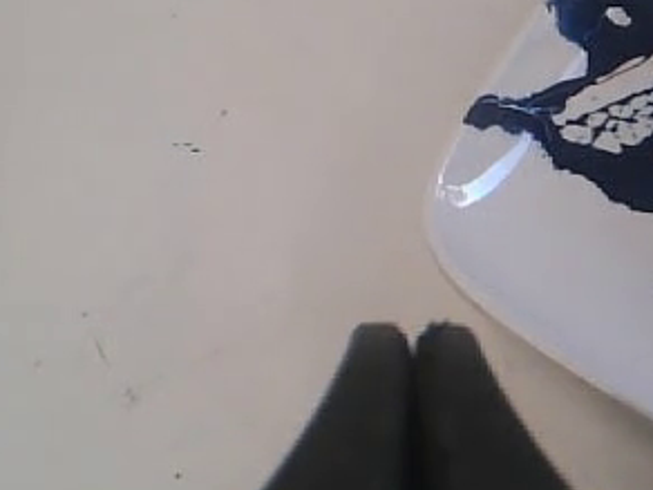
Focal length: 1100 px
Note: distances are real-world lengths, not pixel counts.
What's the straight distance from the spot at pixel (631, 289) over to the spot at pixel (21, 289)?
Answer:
159 mm
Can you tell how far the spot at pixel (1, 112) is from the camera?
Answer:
347 mm
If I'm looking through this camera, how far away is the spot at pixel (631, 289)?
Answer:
270 mm
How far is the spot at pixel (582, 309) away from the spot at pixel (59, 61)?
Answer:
189 mm
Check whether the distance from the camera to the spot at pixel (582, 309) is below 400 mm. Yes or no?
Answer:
yes
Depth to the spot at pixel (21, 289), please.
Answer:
304 mm
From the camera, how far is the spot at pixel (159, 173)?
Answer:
322 mm
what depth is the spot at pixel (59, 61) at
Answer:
358 mm
